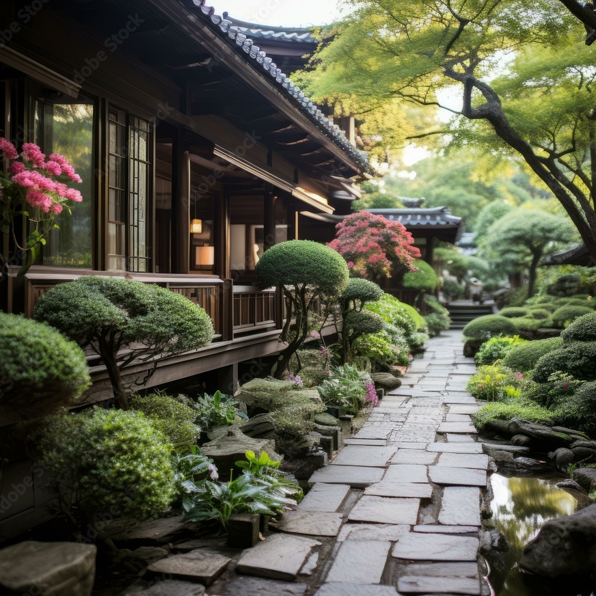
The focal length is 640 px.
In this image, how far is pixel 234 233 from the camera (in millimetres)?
16665

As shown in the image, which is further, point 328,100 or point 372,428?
point 328,100

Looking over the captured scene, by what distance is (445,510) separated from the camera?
5.88 meters

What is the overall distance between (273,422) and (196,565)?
9.22 ft

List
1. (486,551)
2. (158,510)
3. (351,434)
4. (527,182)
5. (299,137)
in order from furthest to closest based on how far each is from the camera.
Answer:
1. (527,182)
2. (299,137)
3. (351,434)
4. (486,551)
5. (158,510)

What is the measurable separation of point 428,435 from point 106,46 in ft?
21.2

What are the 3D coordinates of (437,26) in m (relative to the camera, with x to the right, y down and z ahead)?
(2.85, -5.55, 12.99)

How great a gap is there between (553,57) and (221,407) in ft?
39.4

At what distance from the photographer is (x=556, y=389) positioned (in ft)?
33.1

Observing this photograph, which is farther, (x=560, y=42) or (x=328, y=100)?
(x=328, y=100)

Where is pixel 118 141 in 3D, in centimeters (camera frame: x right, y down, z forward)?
(-202, -176, 709)

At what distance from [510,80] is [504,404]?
28.4 ft

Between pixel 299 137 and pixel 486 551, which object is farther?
pixel 299 137

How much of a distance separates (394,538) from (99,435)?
2.52 meters

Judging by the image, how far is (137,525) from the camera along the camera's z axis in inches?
202

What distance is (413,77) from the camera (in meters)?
13.9

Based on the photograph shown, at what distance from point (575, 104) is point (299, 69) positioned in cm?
732

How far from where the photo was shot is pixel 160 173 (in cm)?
1200

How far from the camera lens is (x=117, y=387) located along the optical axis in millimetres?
5322

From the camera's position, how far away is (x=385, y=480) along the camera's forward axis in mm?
6817

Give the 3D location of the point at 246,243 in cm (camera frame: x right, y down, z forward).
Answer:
(-135, -142, 1660)

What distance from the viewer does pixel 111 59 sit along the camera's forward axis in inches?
270

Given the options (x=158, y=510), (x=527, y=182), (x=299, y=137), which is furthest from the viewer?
(x=527, y=182)
